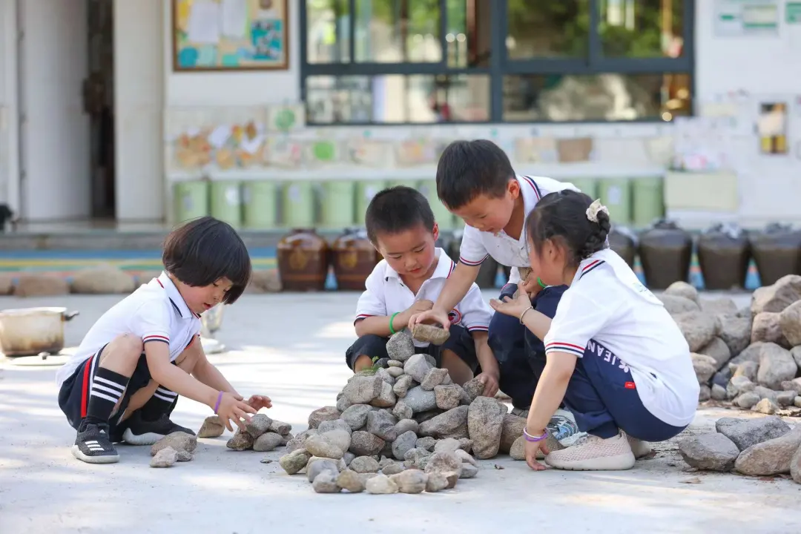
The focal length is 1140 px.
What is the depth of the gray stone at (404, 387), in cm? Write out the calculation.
Edges: (410, 375), (395, 394)
Real span ≈ 7.6 cm
Apparent span = √((410 - 395)² + (394 - 375)²) = 24 px
Distance from the camera = focal length × real span / apparent span = 1140 × 7.6 / 24 = 361.0 cm
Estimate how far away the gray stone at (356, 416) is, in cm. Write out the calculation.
Edges: (348, 425), (370, 405)
Real span ≈ 9.1 cm
Apparent span = √((370 - 348)² + (425 - 405)²) = 30 px
Distance from the camera = focal length × real span / apparent span = 1140 × 9.1 / 30 = 345.8 cm
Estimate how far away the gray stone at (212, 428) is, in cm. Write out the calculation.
Edges: (199, 428), (224, 428)
Real span ≈ 8.6 cm
Apparent span = 224 - 199 = 25 px
Distance from the camera = focal length × real span / apparent span = 1140 × 8.6 / 25 = 392.2 cm
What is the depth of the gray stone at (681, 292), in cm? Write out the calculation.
Edges: (665, 289), (698, 299)
Real span ≈ 16.8 cm
Apparent span = √((698 - 665)² + (299 - 289)²) = 34 px
Distance from the camera = focal length × real span / apparent span = 1140 × 16.8 / 34 = 563.3 cm
